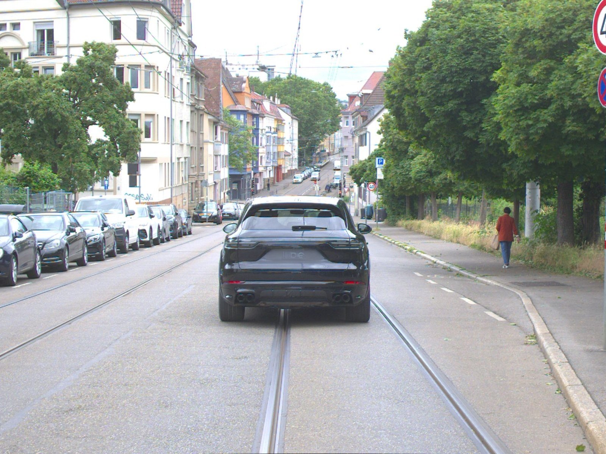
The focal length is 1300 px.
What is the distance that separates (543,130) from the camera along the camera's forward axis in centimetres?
2428

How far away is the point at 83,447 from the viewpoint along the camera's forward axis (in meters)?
8.51

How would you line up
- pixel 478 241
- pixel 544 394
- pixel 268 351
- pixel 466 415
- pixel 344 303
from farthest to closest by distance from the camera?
pixel 478 241 > pixel 344 303 > pixel 268 351 > pixel 544 394 > pixel 466 415

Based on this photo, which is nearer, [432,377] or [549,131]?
[432,377]

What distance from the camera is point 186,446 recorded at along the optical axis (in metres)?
8.54

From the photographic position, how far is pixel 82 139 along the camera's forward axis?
194 feet

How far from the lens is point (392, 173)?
75138mm

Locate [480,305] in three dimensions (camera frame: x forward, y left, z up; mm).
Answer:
(21283, -2908, -1273)

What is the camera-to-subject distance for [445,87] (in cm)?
3045

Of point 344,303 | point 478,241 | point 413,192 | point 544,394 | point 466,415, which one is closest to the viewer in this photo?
point 466,415

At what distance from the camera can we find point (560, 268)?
31.6m

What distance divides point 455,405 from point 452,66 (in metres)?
20.6

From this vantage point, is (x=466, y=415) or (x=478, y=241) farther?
(x=478, y=241)

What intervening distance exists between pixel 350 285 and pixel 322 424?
6.64 m

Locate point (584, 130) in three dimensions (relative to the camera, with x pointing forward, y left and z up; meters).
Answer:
(23.43, -5.10, 1.74)

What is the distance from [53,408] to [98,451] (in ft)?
5.92

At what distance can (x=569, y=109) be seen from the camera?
77.7 feet

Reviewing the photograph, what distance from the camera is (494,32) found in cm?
2933

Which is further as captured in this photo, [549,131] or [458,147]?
[458,147]

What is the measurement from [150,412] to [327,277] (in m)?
6.26

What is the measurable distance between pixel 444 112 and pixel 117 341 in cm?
1724

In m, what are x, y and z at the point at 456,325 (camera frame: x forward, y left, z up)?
(17.31, -2.04, -1.31)

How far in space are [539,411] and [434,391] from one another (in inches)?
46.1
